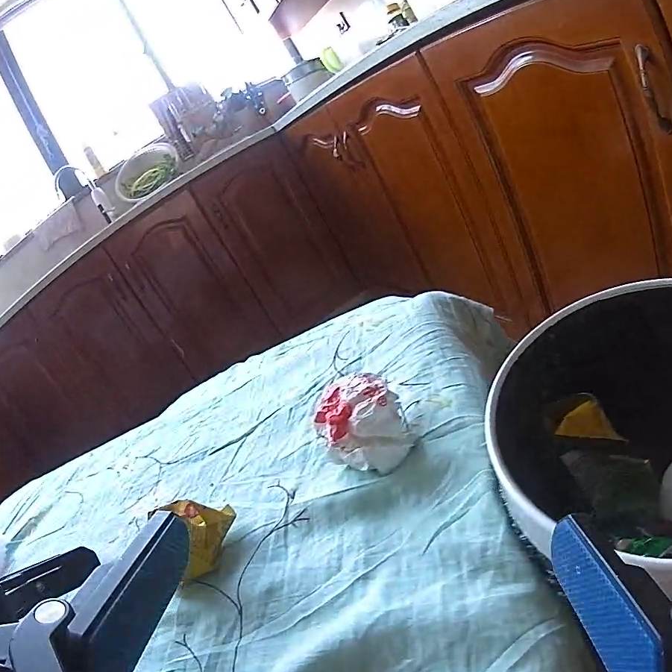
Q1. how wide the white-and-red plastic bag near column 359, row 420 is? [centimeters]
A1. 5 cm

Q2. Could you estimate how far the yellow wrapper scrap near column 206, row 524 is from the camera? [centimeters]
A2. 28 cm

Q3. i need the depth for the white-and-red plastic bag near column 359, row 420
[centimeters]
A3. 26 cm

